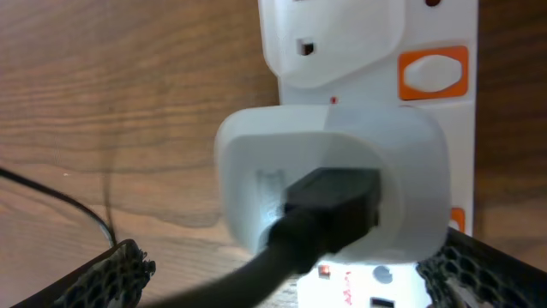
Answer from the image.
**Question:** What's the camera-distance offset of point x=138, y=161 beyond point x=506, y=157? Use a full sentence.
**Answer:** Point x=138, y=161 is more remote from the camera than point x=506, y=157 by 7.8 centimeters.

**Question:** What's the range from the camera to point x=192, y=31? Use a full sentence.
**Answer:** Relative to the camera, point x=192, y=31 sits at a depth of 14.8 centimeters.

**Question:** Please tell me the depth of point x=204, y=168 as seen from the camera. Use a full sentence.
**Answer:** The distance from the camera to point x=204, y=168 is 16.2 centimeters.

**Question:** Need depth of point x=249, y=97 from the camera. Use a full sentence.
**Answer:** The range from the camera to point x=249, y=97 is 14.2 centimeters.

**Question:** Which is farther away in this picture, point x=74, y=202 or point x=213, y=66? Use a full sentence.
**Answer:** Comparing how far point x=74, y=202 and point x=213, y=66 are from the camera, the farther is point x=74, y=202.

